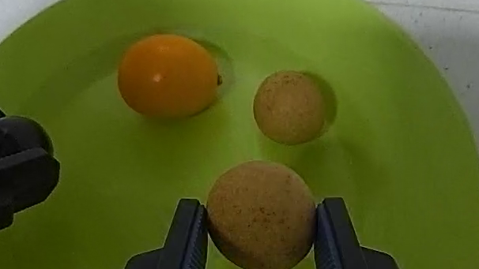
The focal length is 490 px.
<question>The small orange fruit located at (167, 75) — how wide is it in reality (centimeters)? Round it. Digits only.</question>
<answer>4</answer>
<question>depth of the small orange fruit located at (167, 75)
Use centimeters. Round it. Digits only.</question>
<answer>18</answer>
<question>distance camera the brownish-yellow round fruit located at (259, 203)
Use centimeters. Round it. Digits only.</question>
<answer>11</answer>
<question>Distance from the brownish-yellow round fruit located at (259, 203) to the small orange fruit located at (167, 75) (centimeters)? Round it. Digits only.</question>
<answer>8</answer>
